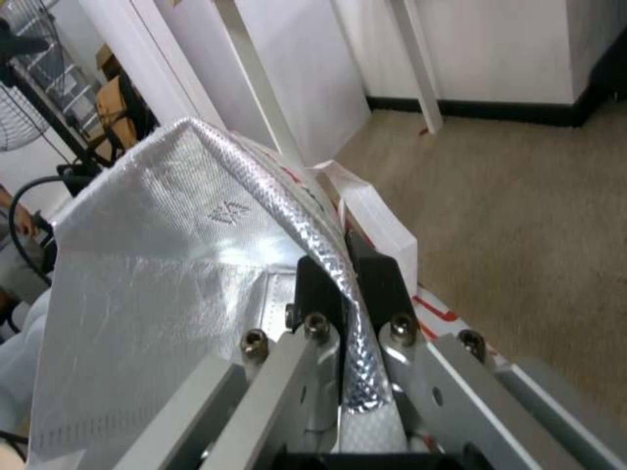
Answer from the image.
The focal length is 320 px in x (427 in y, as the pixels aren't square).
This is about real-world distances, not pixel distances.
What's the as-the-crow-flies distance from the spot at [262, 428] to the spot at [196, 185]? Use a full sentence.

The segment joining the spot at [262, 428] and the spot at [196, 185] has a length of 127 millimeters.

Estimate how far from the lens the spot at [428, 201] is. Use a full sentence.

Along the camera's viewing axis, the spot at [428, 201] is 976 millimeters out.

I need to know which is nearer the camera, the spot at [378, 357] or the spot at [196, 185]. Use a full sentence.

Comparing how far the spot at [378, 357] and the spot at [196, 185] are from the camera, the nearer is the spot at [378, 357].

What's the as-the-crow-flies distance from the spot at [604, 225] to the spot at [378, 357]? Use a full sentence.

From the spot at [604, 225] to the spot at [378, 357] it is 799 millimeters.

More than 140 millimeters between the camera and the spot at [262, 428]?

No.

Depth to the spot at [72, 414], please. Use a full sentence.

The z-distance from the camera to the spot at [72, 414] is 190 millimeters.

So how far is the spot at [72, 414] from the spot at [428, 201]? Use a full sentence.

In the real scene, the spot at [72, 414] and the spot at [428, 201] are separated by 944 millimeters, point to point.

